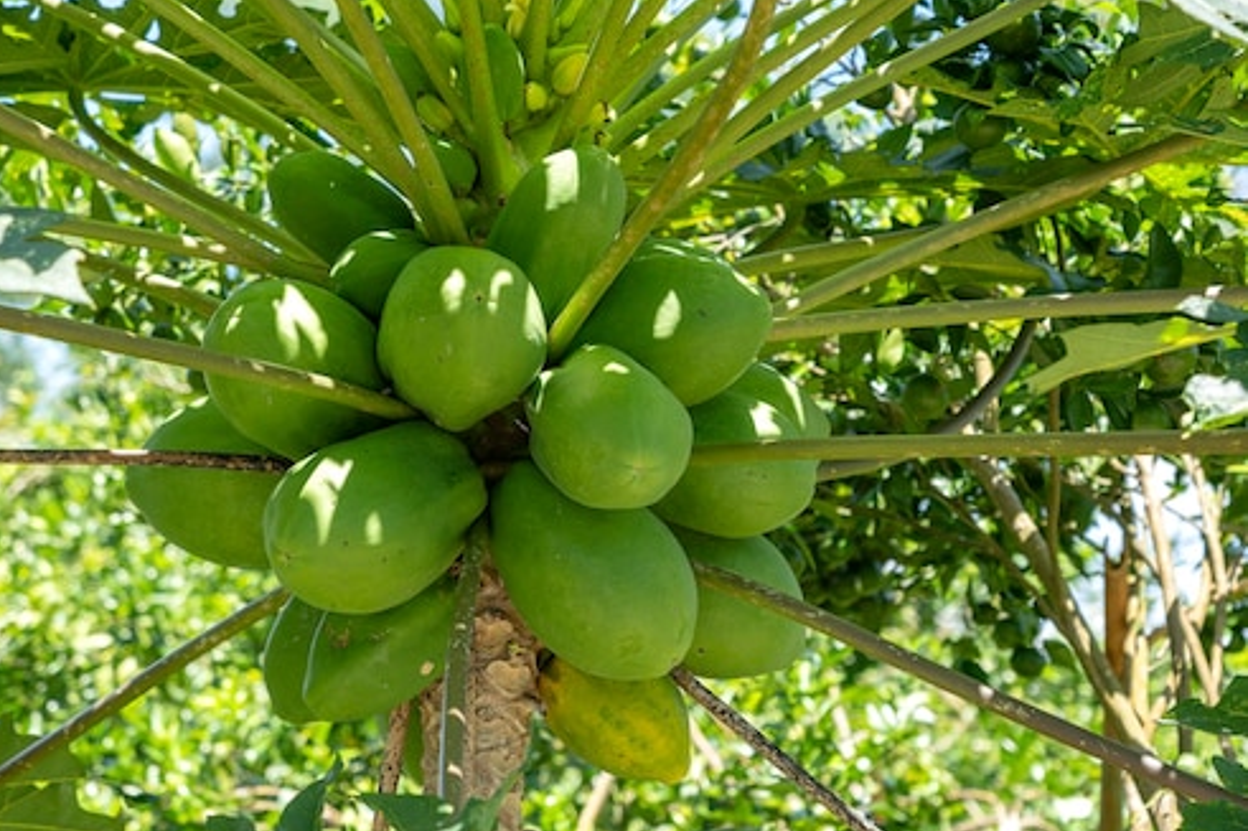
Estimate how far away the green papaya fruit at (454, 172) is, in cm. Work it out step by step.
Endpoints: (442, 141), (465, 195)
Real size ≈ 6.4 cm
Size in the image = √((465 − 442)² + (195 − 141)²) = 59 px
Focal length ≈ 1870 px
Distance = focal length × real size / size in the image = 1870 × 6.4 / 59 = 202.8 cm
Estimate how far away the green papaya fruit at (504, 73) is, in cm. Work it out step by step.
Endpoints: (497, 25), (513, 120)
Real size ≈ 10.3 cm
Size in the image = √((513 − 497)² + (120 − 25)²) = 96 px
Distance = focal length × real size / size in the image = 1870 × 10.3 / 96 = 200.6 cm
